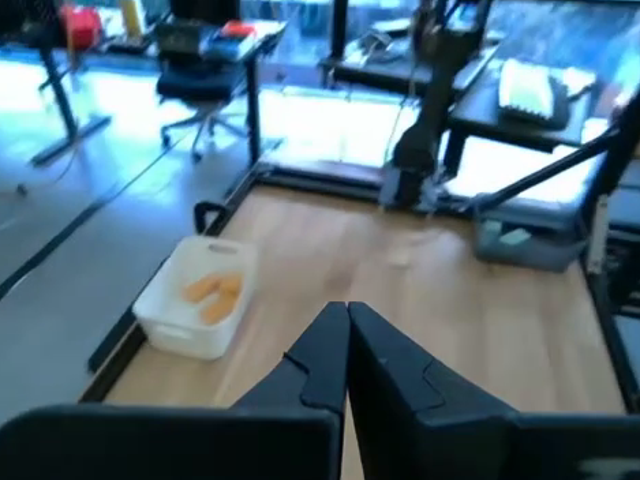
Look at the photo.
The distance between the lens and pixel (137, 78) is 4.02 metres.
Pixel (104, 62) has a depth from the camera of 4.03 metres.
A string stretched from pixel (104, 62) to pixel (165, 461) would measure 4.77 metres.
